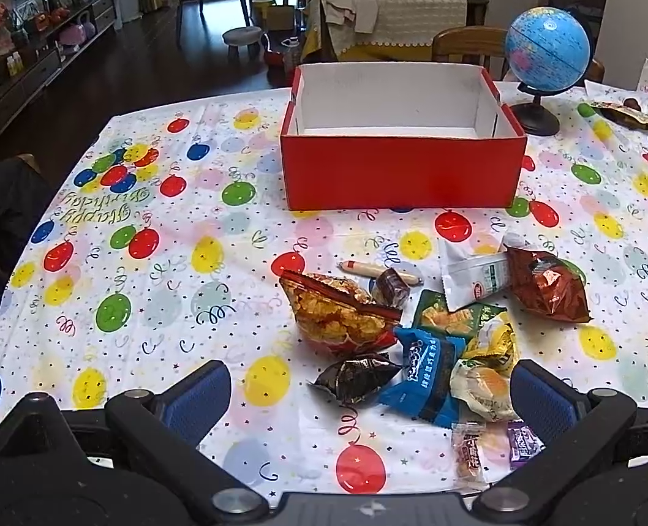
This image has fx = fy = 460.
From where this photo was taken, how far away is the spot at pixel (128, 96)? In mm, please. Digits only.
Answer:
2598
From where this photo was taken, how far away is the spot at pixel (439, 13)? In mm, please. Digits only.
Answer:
1889
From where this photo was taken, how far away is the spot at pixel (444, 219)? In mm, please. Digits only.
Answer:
523
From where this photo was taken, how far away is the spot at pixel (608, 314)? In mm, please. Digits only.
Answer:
407
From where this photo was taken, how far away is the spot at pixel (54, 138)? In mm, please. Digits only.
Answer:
2290
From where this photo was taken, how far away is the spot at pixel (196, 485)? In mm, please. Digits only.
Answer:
65
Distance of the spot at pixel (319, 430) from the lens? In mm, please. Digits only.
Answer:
354
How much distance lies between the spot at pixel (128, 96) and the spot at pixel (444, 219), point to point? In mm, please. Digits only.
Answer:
2695
